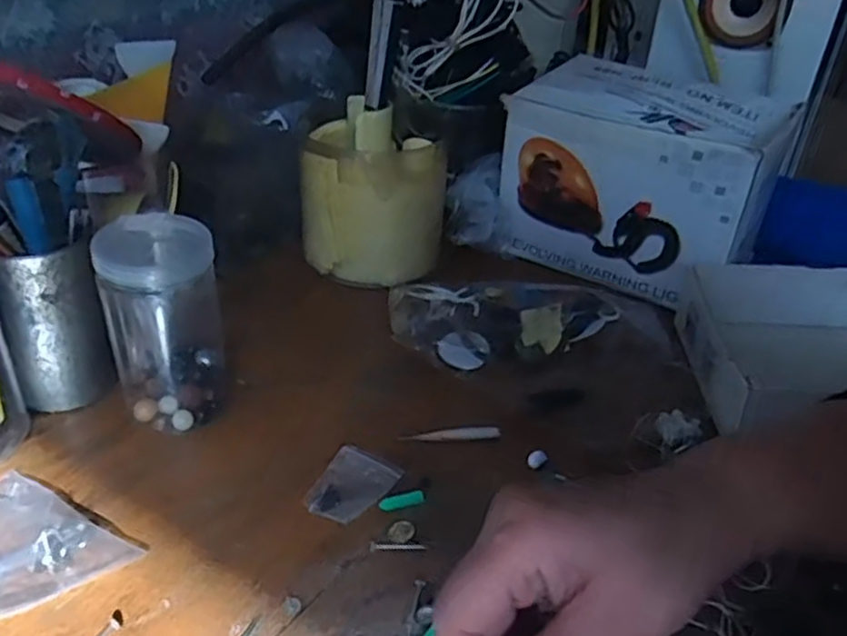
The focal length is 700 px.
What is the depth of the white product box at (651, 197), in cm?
60.5
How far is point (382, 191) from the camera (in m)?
0.55
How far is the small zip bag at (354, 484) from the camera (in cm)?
40.9
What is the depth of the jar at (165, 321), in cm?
42.6
